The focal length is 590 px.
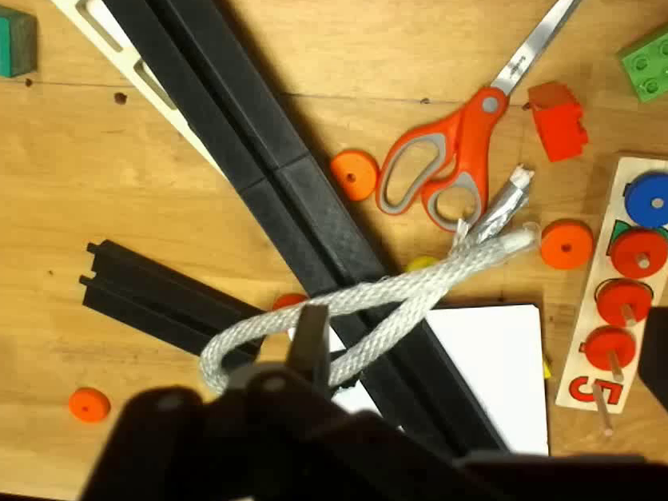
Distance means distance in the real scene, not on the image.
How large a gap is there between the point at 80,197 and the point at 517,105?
34.7 centimetres

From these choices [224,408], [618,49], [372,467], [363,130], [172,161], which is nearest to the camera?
[372,467]

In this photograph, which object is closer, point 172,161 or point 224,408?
point 224,408

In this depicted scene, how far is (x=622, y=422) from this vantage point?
1.587ft

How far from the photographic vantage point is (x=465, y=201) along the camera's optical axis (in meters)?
0.420

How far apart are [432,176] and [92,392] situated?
15.60 inches

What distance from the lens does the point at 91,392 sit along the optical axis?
1.921ft

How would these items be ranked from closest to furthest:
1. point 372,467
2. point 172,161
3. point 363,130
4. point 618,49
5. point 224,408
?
point 372,467 < point 224,408 < point 618,49 < point 363,130 < point 172,161

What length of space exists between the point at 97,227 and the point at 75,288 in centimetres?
7.1

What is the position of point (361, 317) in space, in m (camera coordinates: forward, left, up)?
(0.445, -0.021, -0.051)

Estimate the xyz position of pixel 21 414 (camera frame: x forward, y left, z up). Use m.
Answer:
(0.625, 0.317, -0.167)

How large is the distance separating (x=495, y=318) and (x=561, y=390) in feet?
0.311

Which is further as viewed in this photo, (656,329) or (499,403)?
(499,403)

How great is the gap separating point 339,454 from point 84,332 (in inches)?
20.55

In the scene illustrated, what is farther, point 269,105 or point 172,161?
point 172,161

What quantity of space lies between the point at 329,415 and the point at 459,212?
1.119ft

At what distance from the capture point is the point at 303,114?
0.418 m

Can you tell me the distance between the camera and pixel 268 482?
117 mm

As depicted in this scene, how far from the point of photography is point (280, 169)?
41.0 centimetres

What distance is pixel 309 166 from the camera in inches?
15.87

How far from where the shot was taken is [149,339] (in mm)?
545

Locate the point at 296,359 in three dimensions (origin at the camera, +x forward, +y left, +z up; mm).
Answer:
(129, 8, -24)

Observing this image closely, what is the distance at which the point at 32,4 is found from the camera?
424 millimetres
